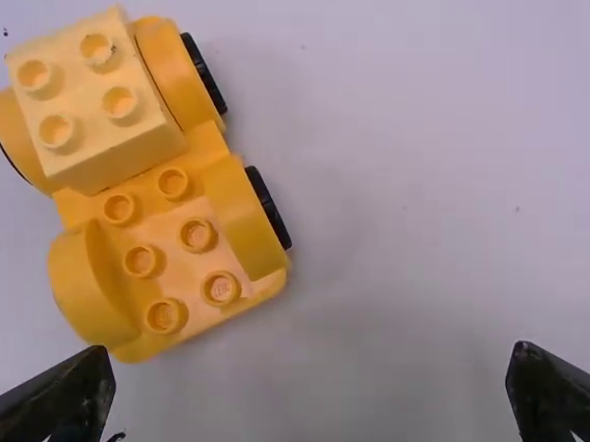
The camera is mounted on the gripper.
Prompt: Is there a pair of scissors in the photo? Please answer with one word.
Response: No

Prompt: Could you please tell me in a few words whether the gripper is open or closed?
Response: Open

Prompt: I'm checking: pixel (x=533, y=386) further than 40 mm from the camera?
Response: yes

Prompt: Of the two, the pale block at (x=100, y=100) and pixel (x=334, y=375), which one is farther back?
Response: pixel (x=334, y=375)

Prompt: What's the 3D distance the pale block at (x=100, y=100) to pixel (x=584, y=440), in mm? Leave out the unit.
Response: 121

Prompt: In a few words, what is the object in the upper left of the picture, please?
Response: A toy vehicle made of building blocks

